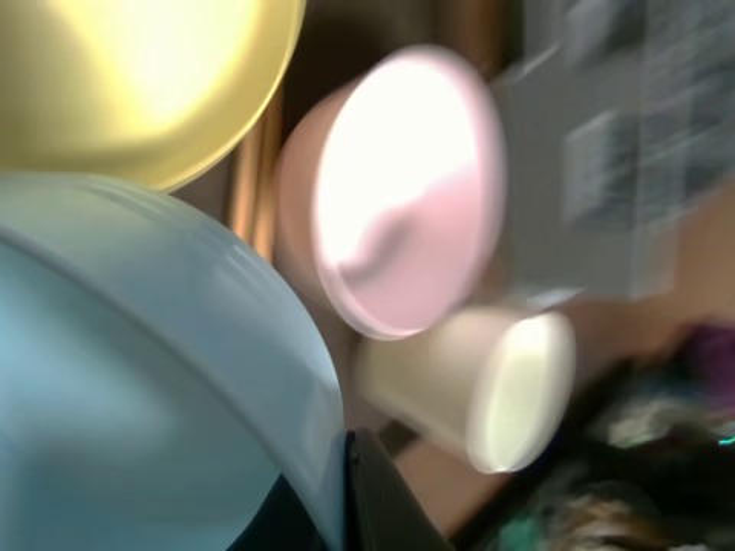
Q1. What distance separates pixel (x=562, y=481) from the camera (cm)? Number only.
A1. 48.0

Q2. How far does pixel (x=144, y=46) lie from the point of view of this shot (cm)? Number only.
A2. 17.0

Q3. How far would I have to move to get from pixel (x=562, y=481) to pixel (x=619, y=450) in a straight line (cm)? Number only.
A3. 5.9

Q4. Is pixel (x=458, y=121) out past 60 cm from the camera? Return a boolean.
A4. false

